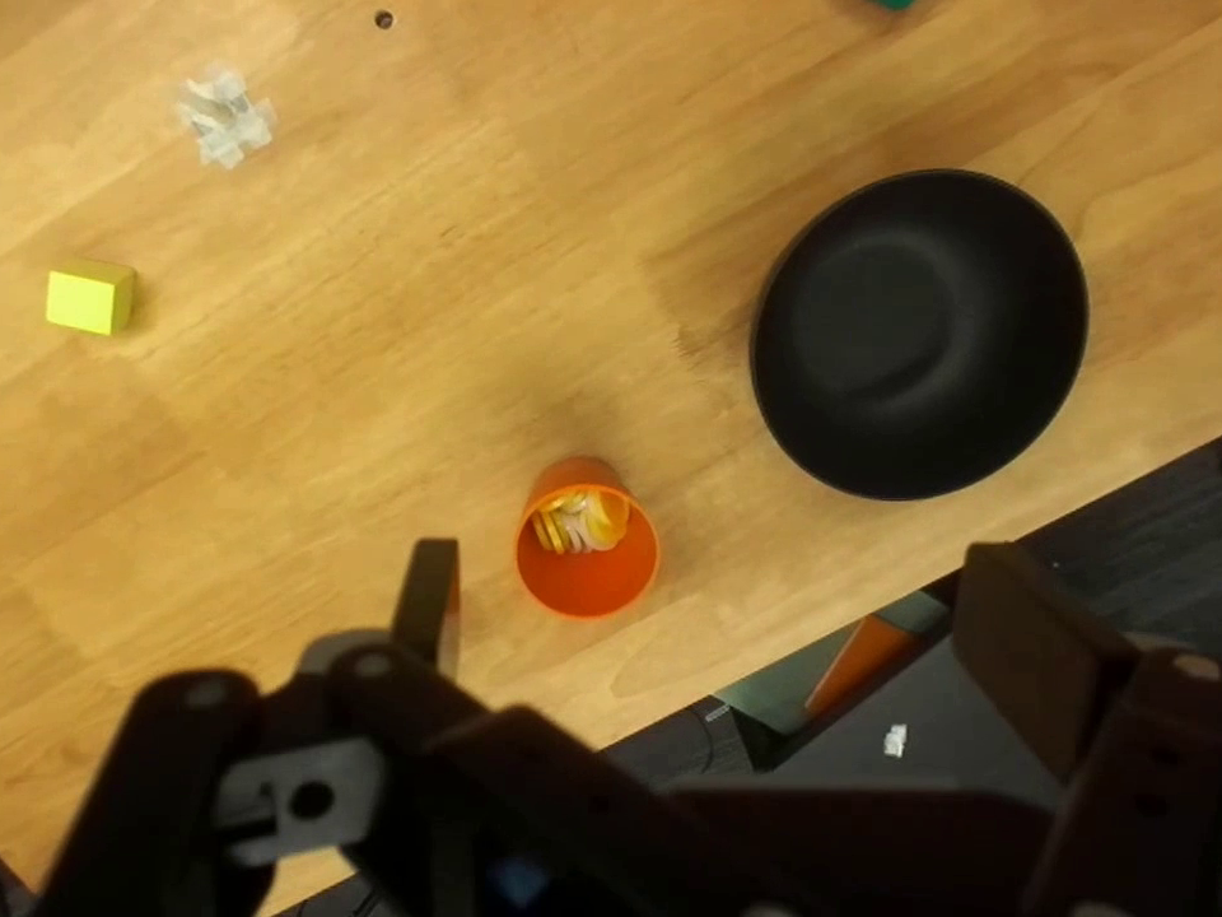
Return the name of the smaller real object: the smooth round black bowl located at (918,335) or the yellow cube located at (93,284).
Answer:
yellow cube
Across the image, toward the yellow cube located at (93,284), which way does the smooth round black bowl located at (918,335) need to go? Left or right?
Answer:
left
